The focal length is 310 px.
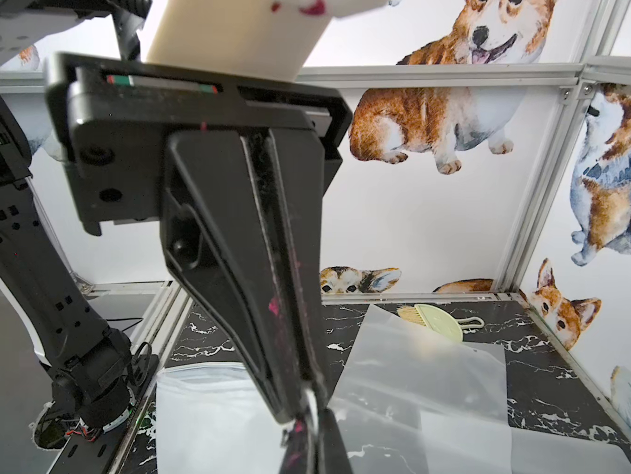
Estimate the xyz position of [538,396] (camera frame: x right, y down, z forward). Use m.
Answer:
(0.354, 0.235, 0.481)

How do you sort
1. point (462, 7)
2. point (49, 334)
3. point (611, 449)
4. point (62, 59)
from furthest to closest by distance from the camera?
point (462, 7), point (611, 449), point (49, 334), point (62, 59)

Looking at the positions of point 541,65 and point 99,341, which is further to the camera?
point 541,65

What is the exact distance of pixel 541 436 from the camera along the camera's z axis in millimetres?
421

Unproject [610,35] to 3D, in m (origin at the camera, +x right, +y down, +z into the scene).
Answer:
(0.452, -0.287, 0.481)

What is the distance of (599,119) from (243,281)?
0.67 metres

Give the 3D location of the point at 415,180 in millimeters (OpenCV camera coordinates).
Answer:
(200, -103, 625)

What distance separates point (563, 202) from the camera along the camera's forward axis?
581mm

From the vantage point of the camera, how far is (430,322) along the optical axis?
614 mm

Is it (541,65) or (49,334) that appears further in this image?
(541,65)

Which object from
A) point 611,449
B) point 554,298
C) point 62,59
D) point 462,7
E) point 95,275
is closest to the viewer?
point 62,59

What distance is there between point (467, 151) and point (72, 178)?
0.64 metres

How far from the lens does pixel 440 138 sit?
586mm

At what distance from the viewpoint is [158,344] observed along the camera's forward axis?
0.59m

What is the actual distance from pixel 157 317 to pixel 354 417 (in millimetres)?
439

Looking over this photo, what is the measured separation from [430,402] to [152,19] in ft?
1.74

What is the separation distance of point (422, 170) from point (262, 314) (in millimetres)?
594

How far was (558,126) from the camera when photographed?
21.95 inches

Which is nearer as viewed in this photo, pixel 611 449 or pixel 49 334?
pixel 49 334

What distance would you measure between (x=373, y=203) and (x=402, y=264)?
164 mm

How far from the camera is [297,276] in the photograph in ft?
0.29

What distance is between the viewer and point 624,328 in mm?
466

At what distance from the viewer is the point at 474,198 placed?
64.0 centimetres
